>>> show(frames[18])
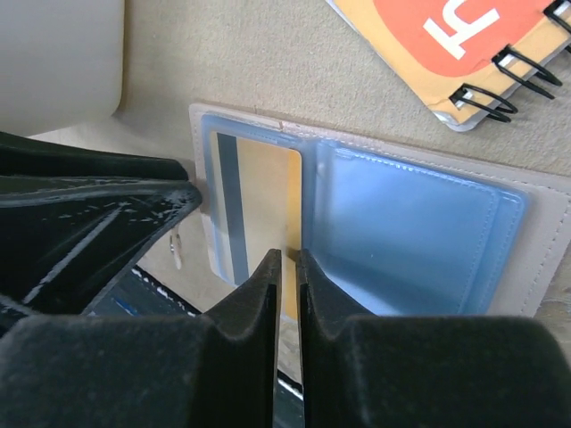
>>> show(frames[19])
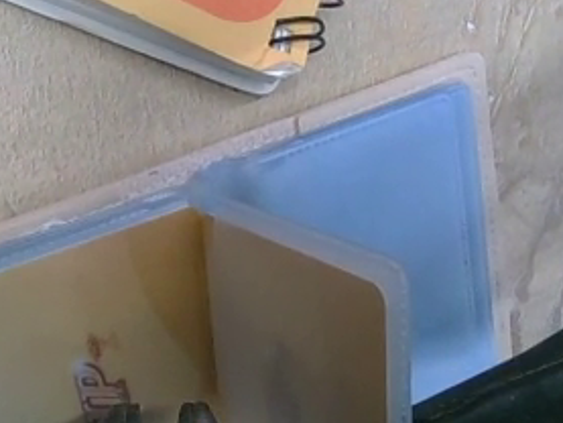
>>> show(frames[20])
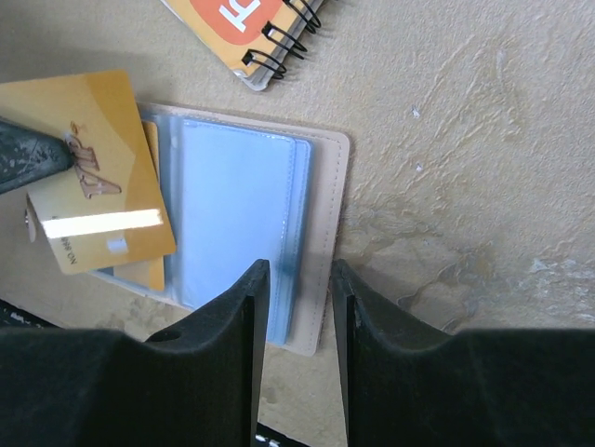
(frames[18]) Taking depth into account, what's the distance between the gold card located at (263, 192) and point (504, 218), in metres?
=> 0.097 m
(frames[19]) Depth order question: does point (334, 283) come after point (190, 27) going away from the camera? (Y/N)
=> N
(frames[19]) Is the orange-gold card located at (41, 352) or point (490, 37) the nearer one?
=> the orange-gold card located at (41, 352)
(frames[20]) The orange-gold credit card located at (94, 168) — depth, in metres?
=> 0.161 m
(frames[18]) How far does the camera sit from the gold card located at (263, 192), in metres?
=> 0.163 m
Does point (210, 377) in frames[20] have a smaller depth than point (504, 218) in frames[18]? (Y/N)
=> Y
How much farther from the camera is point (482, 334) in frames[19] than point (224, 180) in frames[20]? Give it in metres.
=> 0.051 m
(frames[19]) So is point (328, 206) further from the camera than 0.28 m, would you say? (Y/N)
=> N
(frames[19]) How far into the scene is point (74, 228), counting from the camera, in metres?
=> 0.146 m
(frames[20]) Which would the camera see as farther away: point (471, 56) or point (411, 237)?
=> point (411, 237)
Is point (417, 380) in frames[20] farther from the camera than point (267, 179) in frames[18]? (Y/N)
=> N
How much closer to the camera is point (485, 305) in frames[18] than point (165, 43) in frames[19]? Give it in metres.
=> 0.026 m
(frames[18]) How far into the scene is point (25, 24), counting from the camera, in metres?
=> 0.142 m
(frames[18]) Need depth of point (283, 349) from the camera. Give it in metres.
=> 0.213 m
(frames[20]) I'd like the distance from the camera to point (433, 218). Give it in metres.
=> 0.139 m
